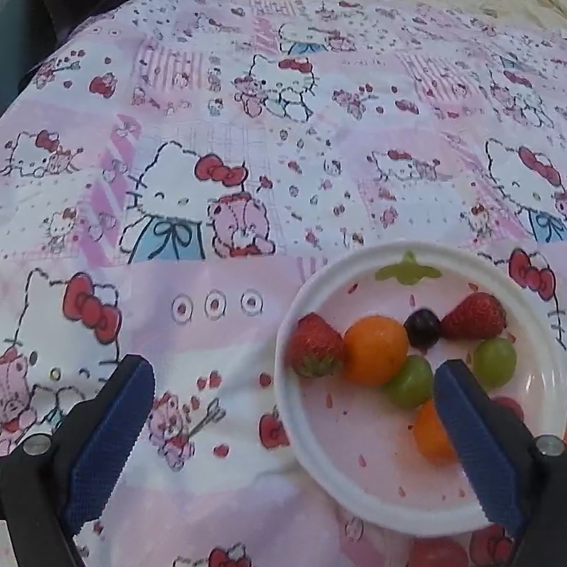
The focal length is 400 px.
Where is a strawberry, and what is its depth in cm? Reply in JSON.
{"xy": [316, 346], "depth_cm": 21.1}
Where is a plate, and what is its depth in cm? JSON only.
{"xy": [353, 441], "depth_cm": 21.8}
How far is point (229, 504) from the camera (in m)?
0.175
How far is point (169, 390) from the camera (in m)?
0.228
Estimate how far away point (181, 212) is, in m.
0.281
